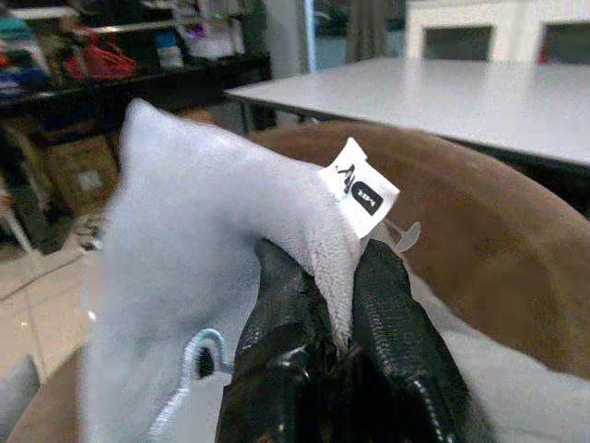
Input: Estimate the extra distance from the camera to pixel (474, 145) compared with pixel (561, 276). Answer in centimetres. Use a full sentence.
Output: The offset in depth of pixel (474, 145) relative to pixel (561, 276) is 20.9 cm.
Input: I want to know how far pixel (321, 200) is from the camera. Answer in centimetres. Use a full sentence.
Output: Looking through the camera, pixel (321, 200) is about 7.7 cm away.
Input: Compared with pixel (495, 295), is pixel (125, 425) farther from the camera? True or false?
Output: false
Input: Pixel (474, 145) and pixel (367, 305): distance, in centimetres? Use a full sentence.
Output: Measured point to point, pixel (474, 145) and pixel (367, 305) are 55.6 cm apart.
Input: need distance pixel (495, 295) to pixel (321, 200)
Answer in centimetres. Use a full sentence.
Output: Taking depth into account, pixel (495, 295) and pixel (321, 200) are 35.1 cm apart.
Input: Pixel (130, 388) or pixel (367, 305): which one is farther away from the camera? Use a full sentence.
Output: Between pixel (367, 305) and pixel (130, 388), the one that lies farther from the camera is pixel (130, 388).
